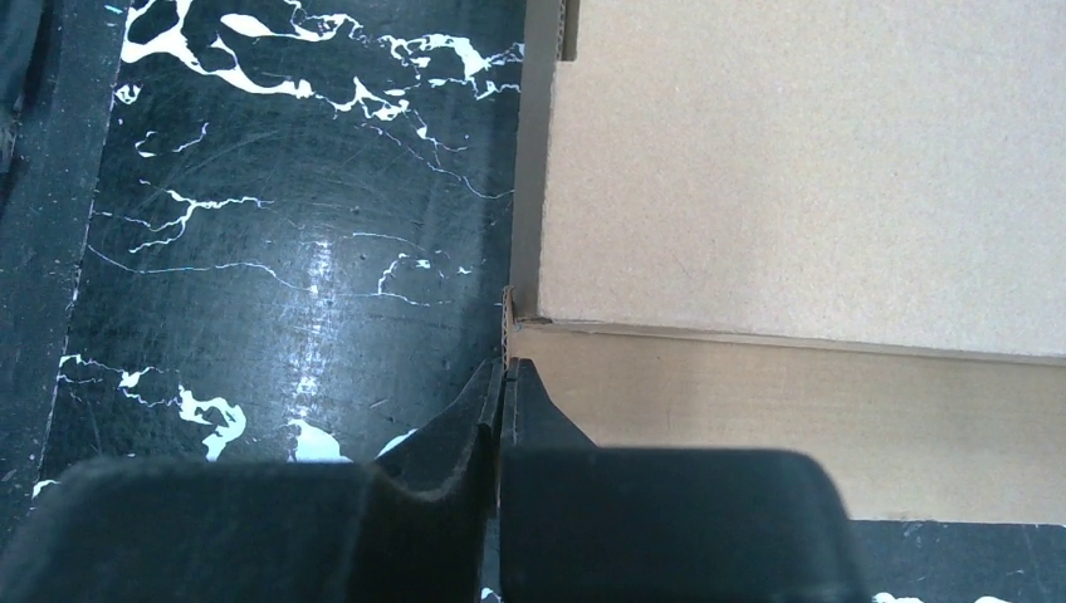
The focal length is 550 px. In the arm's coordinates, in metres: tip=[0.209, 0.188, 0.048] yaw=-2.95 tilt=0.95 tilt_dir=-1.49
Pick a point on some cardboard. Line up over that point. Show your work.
Cardboard: pixel (790, 179)
Going straight down, the gripper lands at: (493, 366)
Gap right in the image ≈ 0.066 m
Gap up in the image ≈ 0.048 m
Image right, in the arm's axes = (cos(yaw), sin(yaw)) = (cos(-2.95), sin(-2.95)) = (-0.982, -0.190)
Image up, in the arm's axes = (-sin(yaw), cos(yaw)) = (0.190, -0.982)
Move = gap right × image right + gap up × image up = 0.066 × (-0.982, -0.190) + 0.048 × (0.190, -0.982) = (-0.056, -0.060) m
Goal = tip + move = (0.209, 0.188) + (-0.056, -0.060) = (0.153, 0.128) m
Distance to move = √((-0.056)² + (-0.060)²) = 0.082 m
Lined up before moving (within 0.02 m)? 0.082 ≥ 0.02, so no
